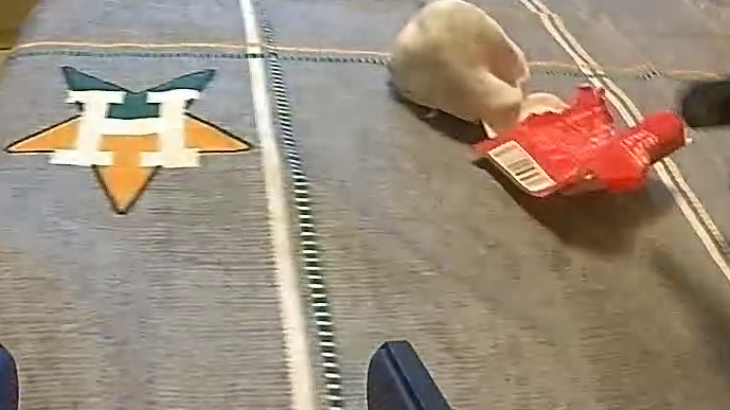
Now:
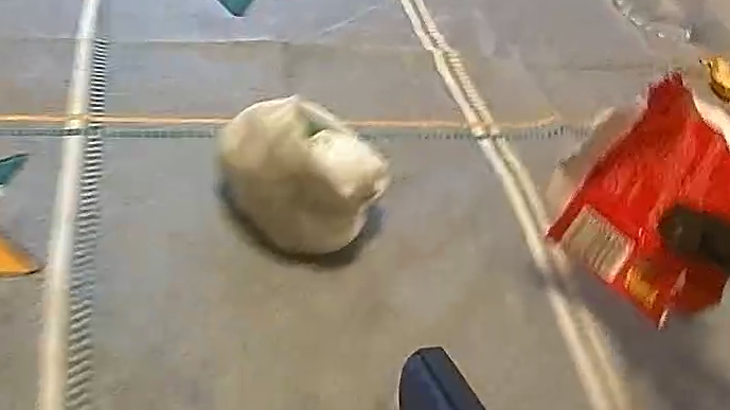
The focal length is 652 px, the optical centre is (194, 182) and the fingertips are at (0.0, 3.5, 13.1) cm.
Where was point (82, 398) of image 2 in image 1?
[311, 243]
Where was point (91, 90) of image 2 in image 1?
[260, 27]
